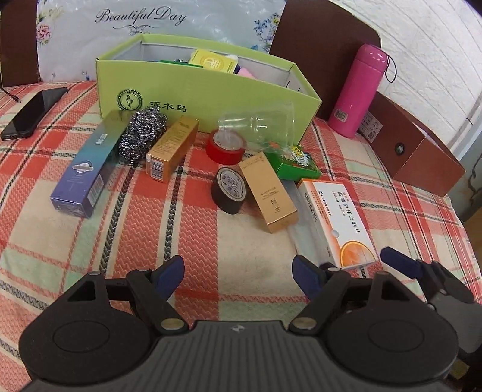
**Question:** Provide the 3D position vector of the pink flask in the camera's frame, axes x right, y down, z forward, in millimetres.
**Answer:** (233, -242, 292)

